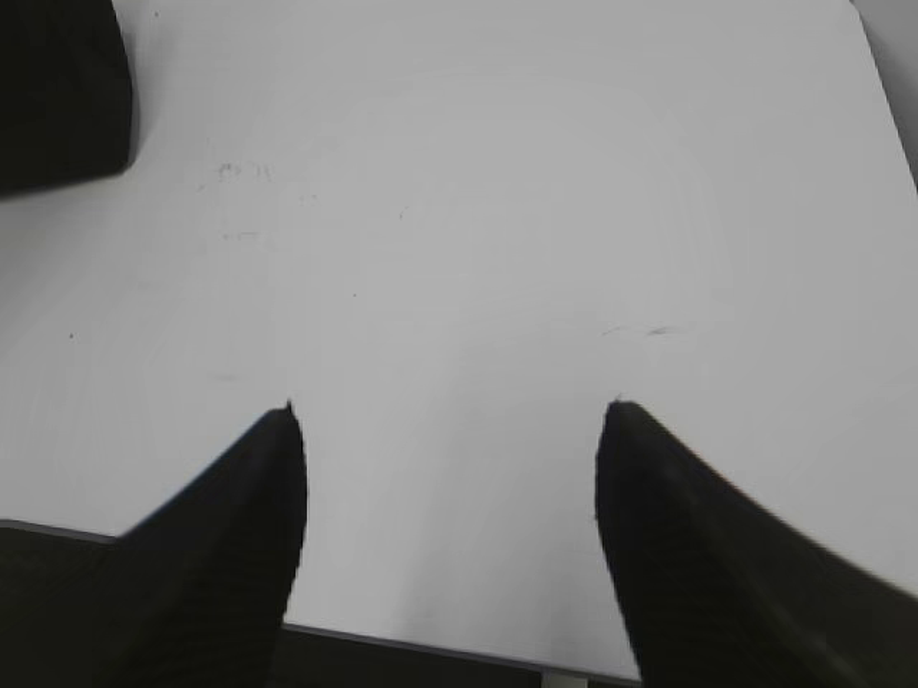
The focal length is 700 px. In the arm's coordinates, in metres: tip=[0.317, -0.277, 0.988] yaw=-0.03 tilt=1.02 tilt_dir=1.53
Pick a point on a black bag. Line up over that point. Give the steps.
Black bag: at (68, 92)
Going straight down, the gripper lands at: (435, 661)
Error right in the picture ≈ -0.208 m
Error up in the picture ≈ 0.285 m
Picture right, in the arm's axes = (cos(yaw), sin(yaw)) = (cos(-0.03), sin(-0.03)) = (1.000, -0.030)
Picture up, in the arm's axes = (-sin(yaw), cos(yaw)) = (0.030, 1.000)
Move = error right · picture right + error up · picture up = -0.208 · (1.000, -0.030) + 0.285 · (0.030, 1.000) = (-0.199, 0.291) m
Target = tip + move = (0.317, -0.277) + (-0.199, 0.291) = (0.118, 0.014) m
Distance to move = √((-0.199)² + 0.291²) = 0.353 m
Lined up before moving (within 0.02 m)? 0.353 ≥ 0.02, so no
